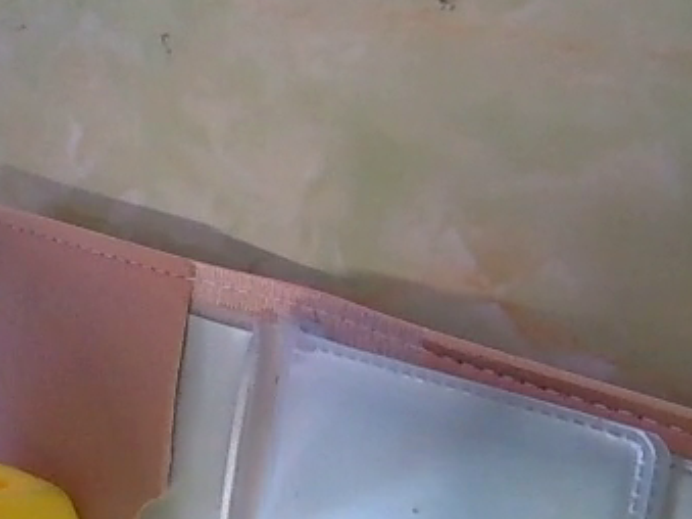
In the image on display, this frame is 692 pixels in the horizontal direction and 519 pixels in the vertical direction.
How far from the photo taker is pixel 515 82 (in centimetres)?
10.8

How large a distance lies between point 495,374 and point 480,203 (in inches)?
0.95

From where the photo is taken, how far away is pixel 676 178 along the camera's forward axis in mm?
97

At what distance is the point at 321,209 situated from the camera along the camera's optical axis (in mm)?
126

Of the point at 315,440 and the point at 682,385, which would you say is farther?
the point at 315,440

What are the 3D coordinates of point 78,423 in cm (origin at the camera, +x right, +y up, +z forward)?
(-5.1, -3.2, 15.7)

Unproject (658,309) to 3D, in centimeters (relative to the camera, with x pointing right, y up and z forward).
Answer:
(4.0, -0.6, 9.9)

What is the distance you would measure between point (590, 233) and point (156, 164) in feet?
0.258

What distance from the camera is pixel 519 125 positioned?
108 millimetres

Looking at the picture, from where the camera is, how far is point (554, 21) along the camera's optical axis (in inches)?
4.10

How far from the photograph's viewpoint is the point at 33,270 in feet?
0.538

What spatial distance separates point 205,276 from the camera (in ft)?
0.446

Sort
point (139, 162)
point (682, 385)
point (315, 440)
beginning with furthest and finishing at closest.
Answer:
point (139, 162)
point (315, 440)
point (682, 385)

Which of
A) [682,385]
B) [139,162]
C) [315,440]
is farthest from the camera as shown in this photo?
[139,162]

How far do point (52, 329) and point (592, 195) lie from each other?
0.112 metres

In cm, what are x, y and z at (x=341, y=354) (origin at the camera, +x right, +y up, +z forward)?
(0.0, -1.4, 12.0)

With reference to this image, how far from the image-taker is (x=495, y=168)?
110mm

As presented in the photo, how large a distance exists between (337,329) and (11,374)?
0.086 metres

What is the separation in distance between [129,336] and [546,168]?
0.083 metres

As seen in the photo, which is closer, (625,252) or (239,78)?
(625,252)

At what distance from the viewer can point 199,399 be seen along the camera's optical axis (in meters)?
0.137

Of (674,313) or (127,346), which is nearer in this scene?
(674,313)
